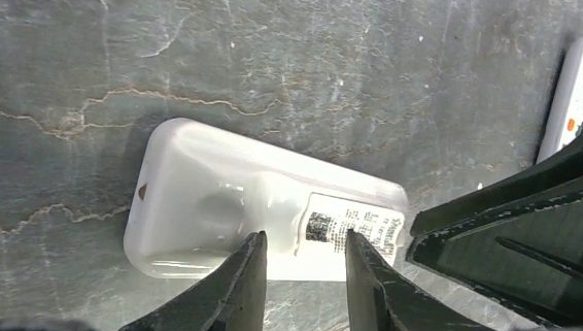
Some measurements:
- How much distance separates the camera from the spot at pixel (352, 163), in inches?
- 8.3in.
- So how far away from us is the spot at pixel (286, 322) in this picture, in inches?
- 7.8in.
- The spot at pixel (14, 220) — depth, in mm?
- 118mm.
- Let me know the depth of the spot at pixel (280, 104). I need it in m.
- 0.173m.
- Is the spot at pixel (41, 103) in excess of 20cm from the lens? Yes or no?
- No.
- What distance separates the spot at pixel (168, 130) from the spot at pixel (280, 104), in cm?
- 5.2cm.
